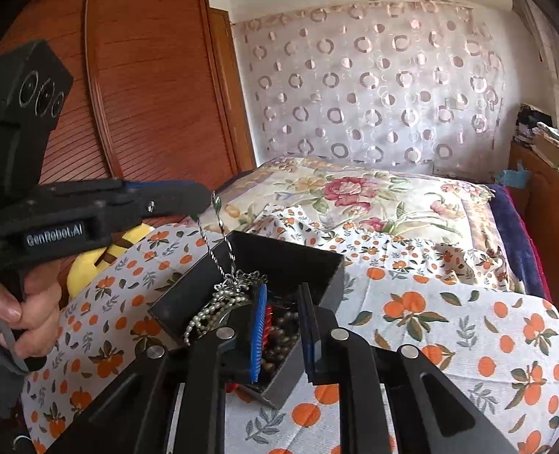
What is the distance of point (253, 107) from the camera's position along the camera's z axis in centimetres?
206.8

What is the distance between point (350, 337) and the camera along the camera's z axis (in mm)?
73

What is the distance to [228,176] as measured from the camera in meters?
1.325

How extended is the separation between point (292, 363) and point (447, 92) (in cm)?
201.4

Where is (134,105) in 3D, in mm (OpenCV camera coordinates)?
(-604, -511, 709)

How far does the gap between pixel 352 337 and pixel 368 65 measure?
199.6 cm

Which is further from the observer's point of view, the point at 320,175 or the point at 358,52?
the point at 358,52

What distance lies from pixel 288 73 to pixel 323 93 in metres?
0.376

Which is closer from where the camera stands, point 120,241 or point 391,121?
point 120,241

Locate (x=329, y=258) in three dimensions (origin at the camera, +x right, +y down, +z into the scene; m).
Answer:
(0.043, 0.027, 0.190)

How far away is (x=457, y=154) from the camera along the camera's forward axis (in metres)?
1.385

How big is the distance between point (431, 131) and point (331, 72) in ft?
3.140

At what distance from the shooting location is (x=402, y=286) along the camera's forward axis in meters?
0.206

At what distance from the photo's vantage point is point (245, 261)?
253 millimetres

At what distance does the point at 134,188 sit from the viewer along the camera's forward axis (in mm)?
96

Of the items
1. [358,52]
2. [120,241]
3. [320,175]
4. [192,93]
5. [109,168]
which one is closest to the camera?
[120,241]

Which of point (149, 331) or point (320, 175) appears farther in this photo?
point (320, 175)

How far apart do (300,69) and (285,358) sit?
2131mm

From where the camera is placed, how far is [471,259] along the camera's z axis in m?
0.472

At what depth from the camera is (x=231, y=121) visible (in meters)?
1.235

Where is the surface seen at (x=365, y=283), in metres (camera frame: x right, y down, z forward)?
(0.090, 0.059, 0.222)

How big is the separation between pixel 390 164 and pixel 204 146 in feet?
4.973

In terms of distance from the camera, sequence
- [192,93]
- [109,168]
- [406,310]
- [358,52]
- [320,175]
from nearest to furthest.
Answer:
[406,310] → [109,168] → [192,93] → [320,175] → [358,52]
